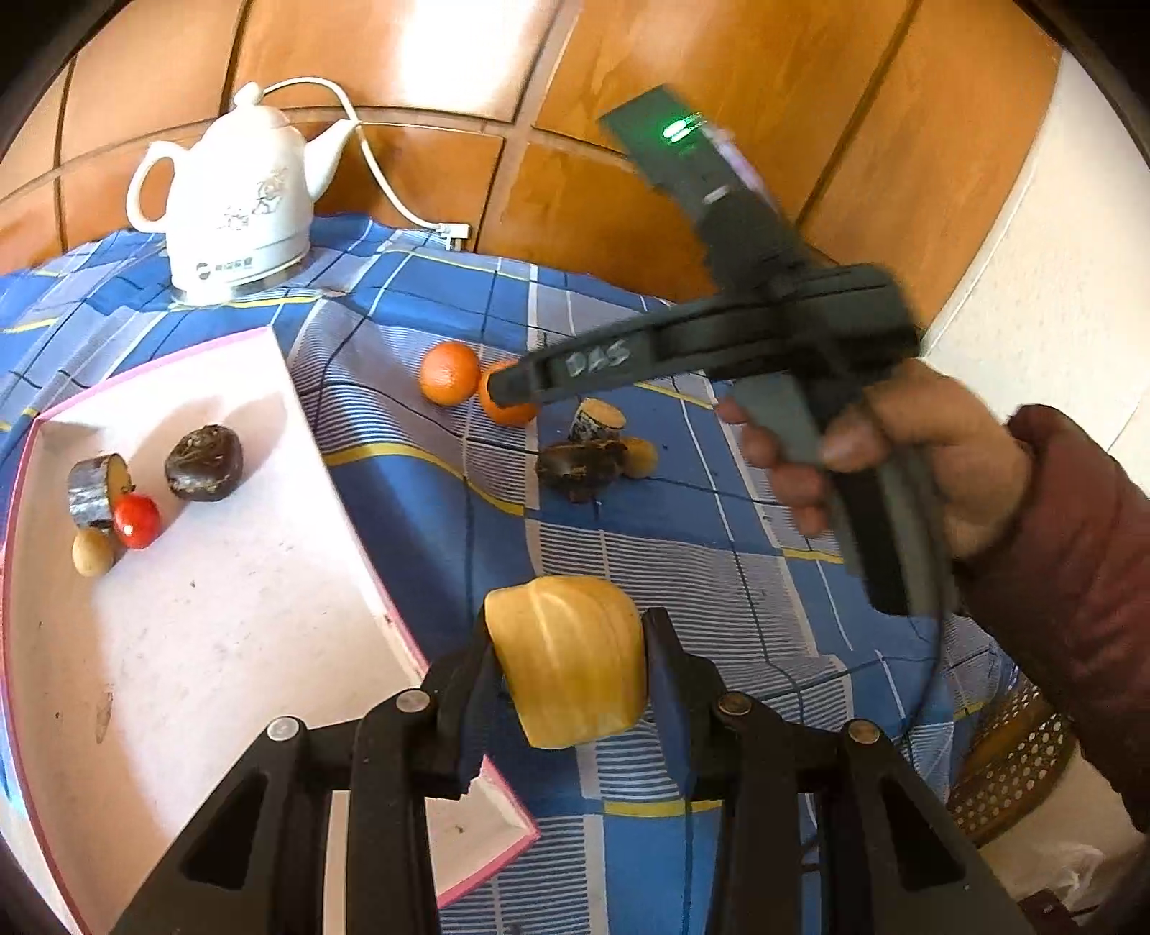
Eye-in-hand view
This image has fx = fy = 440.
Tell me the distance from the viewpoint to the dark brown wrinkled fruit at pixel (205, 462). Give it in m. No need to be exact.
About 0.15 m.

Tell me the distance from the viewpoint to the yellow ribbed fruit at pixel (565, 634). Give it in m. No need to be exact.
About 0.10 m.

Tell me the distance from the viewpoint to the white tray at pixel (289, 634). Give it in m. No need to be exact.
About 0.14 m.

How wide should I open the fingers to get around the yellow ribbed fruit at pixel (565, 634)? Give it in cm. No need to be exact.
About 4 cm.

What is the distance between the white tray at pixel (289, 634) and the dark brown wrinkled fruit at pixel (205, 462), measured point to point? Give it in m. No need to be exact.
About 0.09 m.

